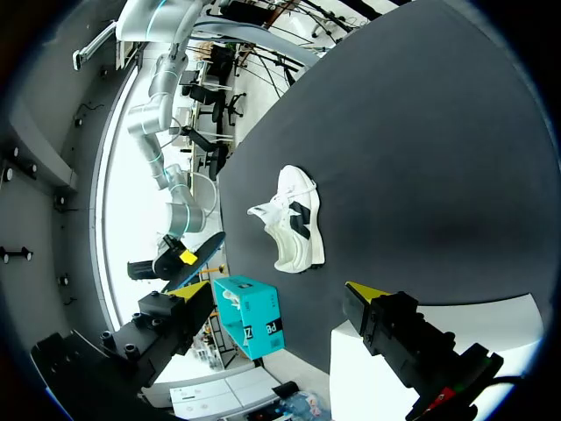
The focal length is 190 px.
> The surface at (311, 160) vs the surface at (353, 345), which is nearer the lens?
The surface at (353, 345).
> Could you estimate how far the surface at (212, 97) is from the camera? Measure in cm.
255.7 centimeters.
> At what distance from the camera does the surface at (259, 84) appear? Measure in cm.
226.7 centimeters.
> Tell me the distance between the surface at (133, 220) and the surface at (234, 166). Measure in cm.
287.7 centimeters.
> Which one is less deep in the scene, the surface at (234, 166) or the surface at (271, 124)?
The surface at (271, 124).
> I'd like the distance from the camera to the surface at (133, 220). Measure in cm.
258.4 centimeters.
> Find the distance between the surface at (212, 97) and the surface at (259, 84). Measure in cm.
89.7 centimeters.
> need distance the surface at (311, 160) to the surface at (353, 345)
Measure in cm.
44.5 centimeters.
